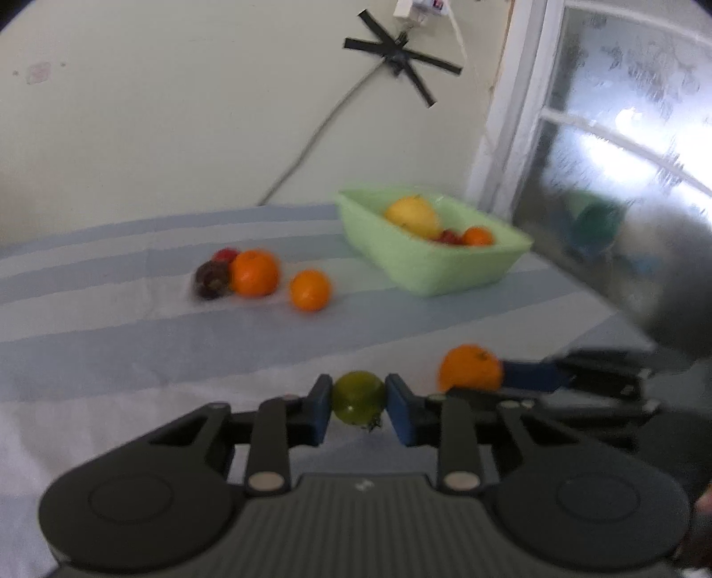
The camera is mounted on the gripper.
Operator: Of the point at 103,468 and the green fruit at 358,396, which has the smaller depth?
Robot: point at 103,468
Operator: Of the red fruit at 225,255 and the table at 111,355, which has the smaller depth?
Robot: table
Operator: Of the point at 451,454 and the point at 556,326, which has the smaller depth?
Robot: point at 451,454
Operator: Of the point at 367,463 and the point at 501,83, which has the smaller depth?
Robot: point at 367,463
Operator: Of the point at 542,329 and the point at 526,451, which has the smaller depth?
Robot: point at 526,451
Operator: How far is the green fruit at 358,396 from the red fruit at 225,255 (centimetres)? Digits only.
Robot: 16.8
Operator: Say how far the point at 501,83 is from the table at 111,355. Report lengths in centimetres. Digits only.
Robot: 71.3
